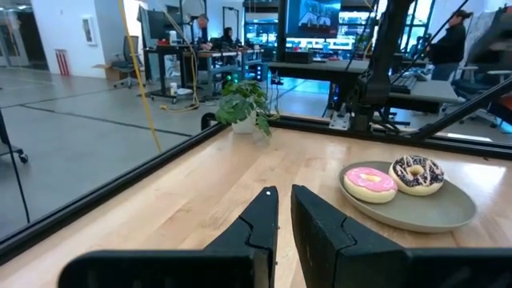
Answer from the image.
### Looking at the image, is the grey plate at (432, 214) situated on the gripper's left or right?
right

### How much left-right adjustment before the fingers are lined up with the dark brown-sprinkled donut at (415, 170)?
25.7 cm to the right

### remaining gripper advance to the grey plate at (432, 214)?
~23.6 cm

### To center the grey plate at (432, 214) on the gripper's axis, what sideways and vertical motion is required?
25.4 cm to the right and 17.3 cm down

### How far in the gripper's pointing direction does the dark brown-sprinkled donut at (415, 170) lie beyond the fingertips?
~30.3 cm

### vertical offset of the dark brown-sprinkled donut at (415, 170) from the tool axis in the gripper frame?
13.3 cm down

